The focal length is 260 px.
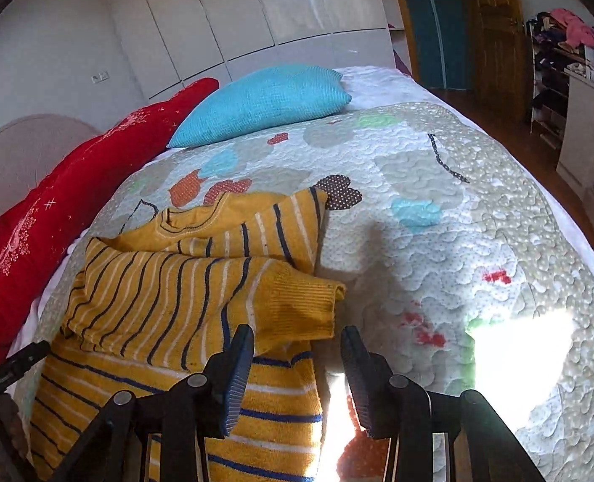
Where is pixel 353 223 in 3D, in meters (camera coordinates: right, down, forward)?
(0.059, -0.019, 0.264)

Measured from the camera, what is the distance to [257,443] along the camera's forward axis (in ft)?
0.426

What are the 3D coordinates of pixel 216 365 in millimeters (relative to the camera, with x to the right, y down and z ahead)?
(-30, 45, 83)

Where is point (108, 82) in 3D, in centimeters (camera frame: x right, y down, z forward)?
(-152.8, -135.4, 139.3)

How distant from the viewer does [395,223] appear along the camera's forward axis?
24.3cm

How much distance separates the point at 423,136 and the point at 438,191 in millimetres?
133

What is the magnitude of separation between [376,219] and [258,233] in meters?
0.122

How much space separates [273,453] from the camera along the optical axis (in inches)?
4.83

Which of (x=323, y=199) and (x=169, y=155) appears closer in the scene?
(x=323, y=199)

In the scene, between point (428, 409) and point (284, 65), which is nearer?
point (428, 409)

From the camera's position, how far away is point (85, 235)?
47.7cm

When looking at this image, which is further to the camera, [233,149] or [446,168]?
[233,149]

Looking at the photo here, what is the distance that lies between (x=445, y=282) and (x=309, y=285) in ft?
0.363

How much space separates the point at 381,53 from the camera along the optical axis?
150.7cm

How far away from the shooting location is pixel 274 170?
0.395 metres

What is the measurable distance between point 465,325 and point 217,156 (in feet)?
1.663

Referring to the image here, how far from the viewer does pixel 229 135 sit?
554mm

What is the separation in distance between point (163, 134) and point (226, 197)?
64.4cm

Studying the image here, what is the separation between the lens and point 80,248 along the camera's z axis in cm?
43.7

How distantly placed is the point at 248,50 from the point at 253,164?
178.7 centimetres

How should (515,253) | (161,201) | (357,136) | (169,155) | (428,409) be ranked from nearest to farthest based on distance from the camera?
(428,409), (515,253), (357,136), (161,201), (169,155)

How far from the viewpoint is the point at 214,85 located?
1.076 m

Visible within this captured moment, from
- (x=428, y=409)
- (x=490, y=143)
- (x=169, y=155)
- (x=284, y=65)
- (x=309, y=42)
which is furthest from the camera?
(x=309, y=42)
